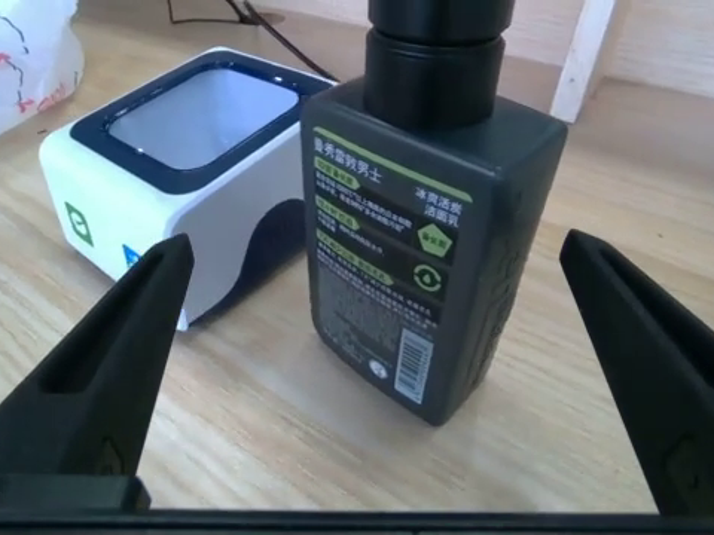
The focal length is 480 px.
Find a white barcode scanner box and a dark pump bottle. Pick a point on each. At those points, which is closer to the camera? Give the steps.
White barcode scanner box: at (195, 149), depth ≈ 20.4 cm
Dark pump bottle: at (430, 155), depth ≈ 10.6 cm
Comparison: 10.6 < 20.4
Answer: dark pump bottle
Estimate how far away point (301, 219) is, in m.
0.218
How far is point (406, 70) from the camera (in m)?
0.102
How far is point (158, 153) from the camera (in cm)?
20.3
